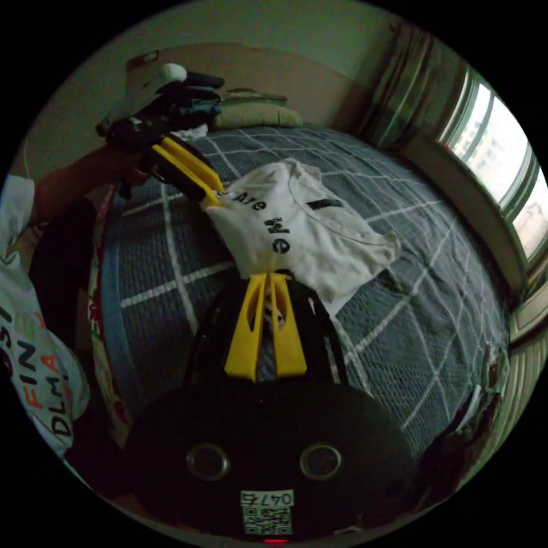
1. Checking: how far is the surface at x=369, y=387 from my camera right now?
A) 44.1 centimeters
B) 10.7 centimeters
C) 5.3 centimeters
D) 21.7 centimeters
D
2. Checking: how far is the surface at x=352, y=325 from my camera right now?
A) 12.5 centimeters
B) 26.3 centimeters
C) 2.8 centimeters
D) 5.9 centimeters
B
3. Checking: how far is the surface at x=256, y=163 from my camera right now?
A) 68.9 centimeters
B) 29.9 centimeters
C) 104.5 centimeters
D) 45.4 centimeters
D
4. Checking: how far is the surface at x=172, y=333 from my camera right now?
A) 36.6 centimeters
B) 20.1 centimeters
B
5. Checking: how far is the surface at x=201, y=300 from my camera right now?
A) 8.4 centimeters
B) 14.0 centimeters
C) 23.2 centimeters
C
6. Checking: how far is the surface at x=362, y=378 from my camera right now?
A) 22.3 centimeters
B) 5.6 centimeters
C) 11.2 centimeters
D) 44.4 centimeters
A
